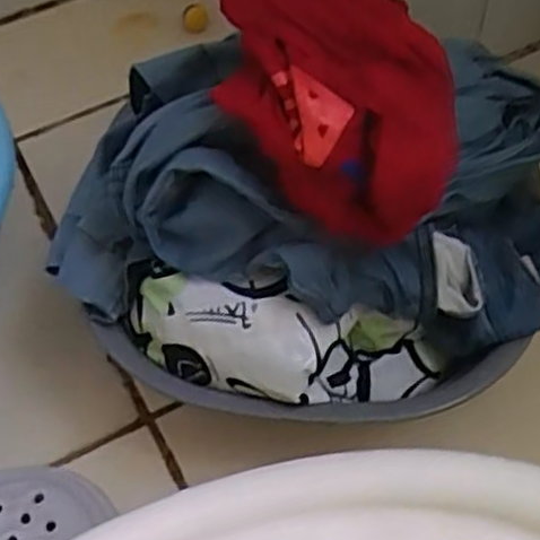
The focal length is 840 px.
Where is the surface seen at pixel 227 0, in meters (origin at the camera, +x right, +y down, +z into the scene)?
(-0.022, -0.141, 0.454)

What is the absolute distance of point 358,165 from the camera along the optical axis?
413 mm

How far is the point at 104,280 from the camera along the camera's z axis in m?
0.523

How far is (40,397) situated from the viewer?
0.635 meters

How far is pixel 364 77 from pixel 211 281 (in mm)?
147

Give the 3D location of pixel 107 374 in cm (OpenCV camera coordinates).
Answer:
(-12.2, 7.9, 63.1)

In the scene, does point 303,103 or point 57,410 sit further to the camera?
point 57,410

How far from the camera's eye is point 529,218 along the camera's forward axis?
1.819 feet

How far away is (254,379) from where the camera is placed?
48.9cm

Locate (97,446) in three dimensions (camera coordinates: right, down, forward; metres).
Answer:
(-0.123, 0.127, 0.596)

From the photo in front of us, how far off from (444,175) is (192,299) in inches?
6.35

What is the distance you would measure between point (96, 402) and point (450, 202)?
0.999 feet

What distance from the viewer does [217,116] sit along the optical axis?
45.9cm

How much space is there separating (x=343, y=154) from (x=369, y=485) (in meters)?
0.157

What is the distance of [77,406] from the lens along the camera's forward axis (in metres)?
0.627

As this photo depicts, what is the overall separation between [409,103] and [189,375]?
0.700ft

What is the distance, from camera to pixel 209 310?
0.486 meters

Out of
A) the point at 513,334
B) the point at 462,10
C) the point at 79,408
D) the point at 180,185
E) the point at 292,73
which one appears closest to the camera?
the point at 292,73

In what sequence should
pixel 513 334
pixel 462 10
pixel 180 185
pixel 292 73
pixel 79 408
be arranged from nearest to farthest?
pixel 292 73
pixel 180 185
pixel 513 334
pixel 79 408
pixel 462 10

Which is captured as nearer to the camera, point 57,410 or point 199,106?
point 199,106

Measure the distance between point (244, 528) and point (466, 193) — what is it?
0.802ft

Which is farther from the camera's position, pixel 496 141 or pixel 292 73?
pixel 496 141

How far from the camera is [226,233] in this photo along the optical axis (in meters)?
0.470
